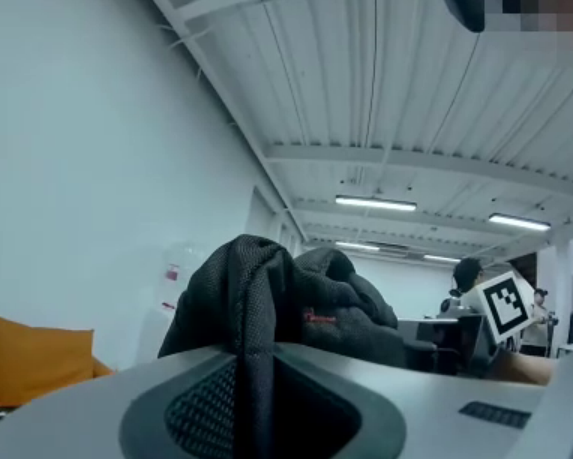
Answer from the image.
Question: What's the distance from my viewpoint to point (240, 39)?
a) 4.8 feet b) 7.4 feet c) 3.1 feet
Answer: a

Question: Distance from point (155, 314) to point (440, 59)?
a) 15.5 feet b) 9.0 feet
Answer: b

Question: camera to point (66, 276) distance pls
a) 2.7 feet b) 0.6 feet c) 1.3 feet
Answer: a

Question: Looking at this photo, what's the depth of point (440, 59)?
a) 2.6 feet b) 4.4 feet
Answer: b

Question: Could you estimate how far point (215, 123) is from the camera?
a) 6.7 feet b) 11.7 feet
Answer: a

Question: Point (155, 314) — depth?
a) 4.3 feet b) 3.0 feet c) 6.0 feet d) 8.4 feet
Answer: a

